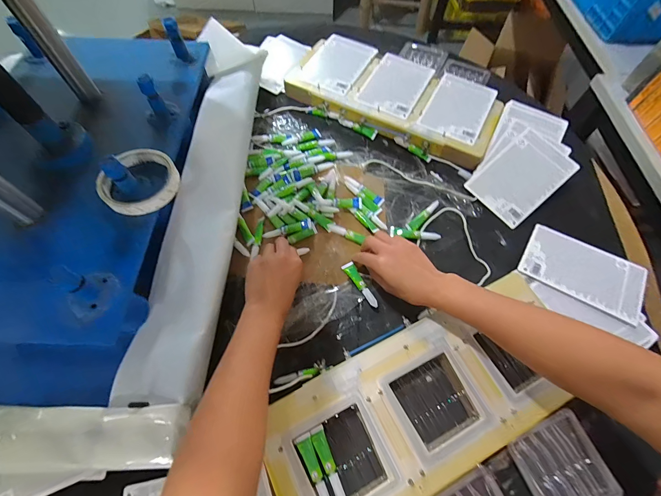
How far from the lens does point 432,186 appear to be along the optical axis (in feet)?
1.93

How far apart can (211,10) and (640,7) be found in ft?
7.29

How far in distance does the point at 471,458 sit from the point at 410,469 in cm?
7.8

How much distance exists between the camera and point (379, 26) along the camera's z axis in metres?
2.32

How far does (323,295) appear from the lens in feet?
1.61

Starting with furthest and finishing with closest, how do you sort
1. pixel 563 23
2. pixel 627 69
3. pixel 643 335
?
pixel 563 23, pixel 627 69, pixel 643 335

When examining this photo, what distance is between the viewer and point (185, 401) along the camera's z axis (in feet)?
1.18

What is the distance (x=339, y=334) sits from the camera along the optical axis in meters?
0.47

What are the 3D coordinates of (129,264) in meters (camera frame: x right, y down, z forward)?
(-0.227, 0.018, 0.361)

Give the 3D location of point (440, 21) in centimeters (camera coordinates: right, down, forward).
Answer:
(72.3, -148.5, 208.4)

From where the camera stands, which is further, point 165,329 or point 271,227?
point 271,227

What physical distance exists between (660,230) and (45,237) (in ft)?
3.35

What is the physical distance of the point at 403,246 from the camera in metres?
0.45

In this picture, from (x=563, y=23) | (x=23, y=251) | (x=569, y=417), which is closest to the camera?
(x=23, y=251)

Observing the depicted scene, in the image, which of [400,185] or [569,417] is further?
[400,185]

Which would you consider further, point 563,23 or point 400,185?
point 563,23

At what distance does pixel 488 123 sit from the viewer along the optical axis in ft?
2.02

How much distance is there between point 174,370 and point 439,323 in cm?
34.2

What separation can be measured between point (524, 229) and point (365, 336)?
0.34 meters

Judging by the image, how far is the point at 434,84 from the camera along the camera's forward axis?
2.153ft

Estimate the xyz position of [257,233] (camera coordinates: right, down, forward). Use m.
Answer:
(-0.119, -0.023, 0.518)

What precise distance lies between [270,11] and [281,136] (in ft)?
6.56

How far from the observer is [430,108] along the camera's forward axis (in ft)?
2.04
